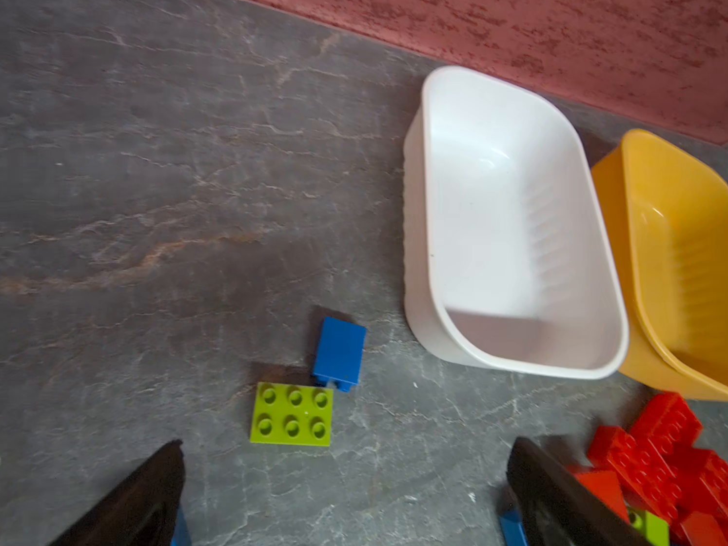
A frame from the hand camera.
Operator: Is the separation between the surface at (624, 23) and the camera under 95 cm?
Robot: yes
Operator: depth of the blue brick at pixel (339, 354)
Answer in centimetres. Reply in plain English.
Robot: The depth is 22.6 cm.
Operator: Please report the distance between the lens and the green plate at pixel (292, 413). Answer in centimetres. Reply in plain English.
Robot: The green plate at pixel (292, 413) sits about 20.1 cm away.
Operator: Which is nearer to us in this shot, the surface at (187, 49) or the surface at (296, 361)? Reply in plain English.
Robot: The surface at (296, 361) is closer.
